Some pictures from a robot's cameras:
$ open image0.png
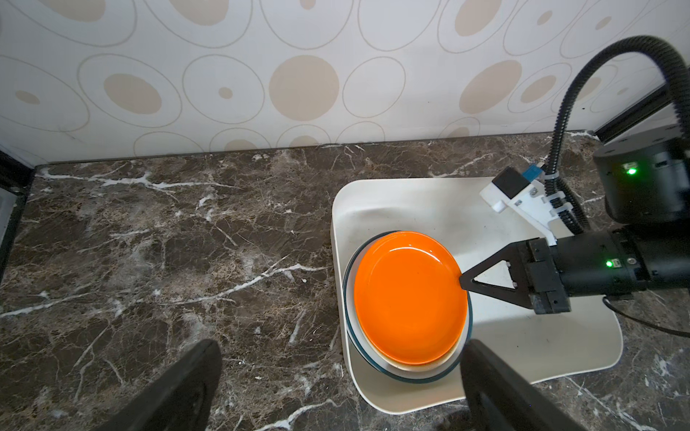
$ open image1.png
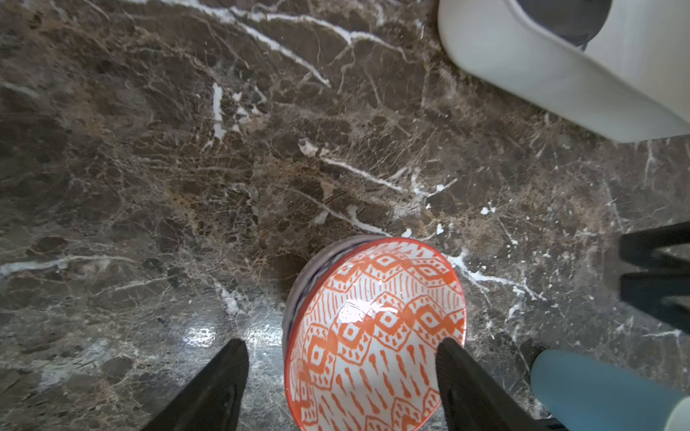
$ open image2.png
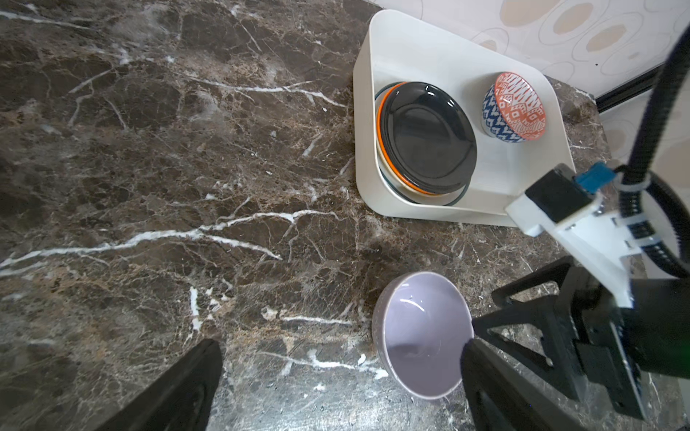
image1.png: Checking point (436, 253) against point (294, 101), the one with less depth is point (436, 253).
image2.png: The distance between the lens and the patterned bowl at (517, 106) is 0.442 m.
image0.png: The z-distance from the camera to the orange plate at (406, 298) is 0.322 m.
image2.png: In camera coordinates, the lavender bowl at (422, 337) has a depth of 0.305 m.
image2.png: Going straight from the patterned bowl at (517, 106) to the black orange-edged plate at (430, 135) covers 0.229 m.
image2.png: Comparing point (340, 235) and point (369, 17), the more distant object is point (369, 17).
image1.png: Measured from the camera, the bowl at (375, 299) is 0.165 m away.
